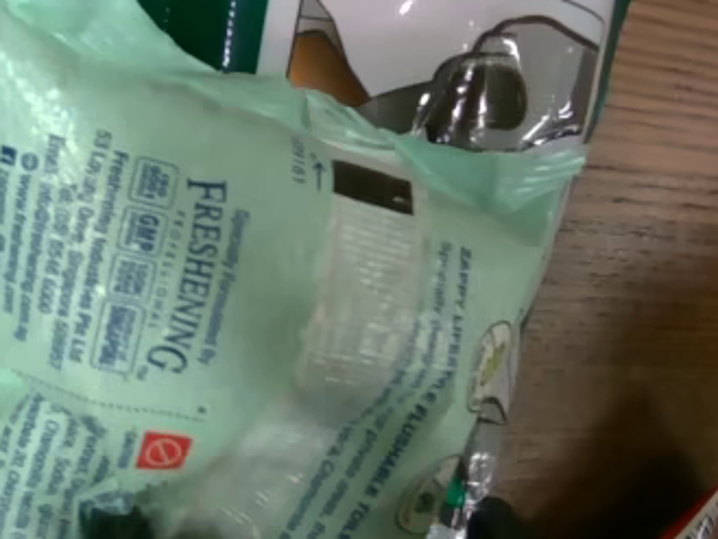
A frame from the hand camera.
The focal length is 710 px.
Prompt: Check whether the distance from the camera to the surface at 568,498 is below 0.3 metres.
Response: Yes

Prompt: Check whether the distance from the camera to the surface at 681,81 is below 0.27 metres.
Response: Yes

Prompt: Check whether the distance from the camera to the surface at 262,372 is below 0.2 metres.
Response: Yes

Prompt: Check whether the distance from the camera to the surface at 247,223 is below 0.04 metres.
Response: No

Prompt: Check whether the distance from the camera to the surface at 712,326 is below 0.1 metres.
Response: No

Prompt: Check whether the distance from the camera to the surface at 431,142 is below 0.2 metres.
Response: Yes

